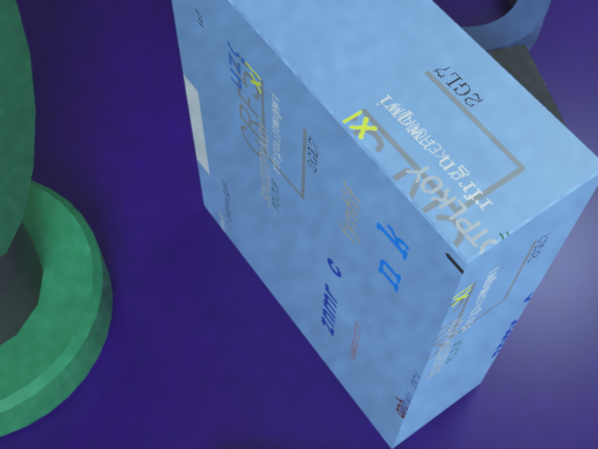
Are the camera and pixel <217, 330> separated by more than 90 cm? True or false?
false
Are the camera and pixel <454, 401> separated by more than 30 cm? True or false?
true
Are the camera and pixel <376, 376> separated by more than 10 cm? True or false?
true
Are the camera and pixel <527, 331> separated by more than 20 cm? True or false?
true
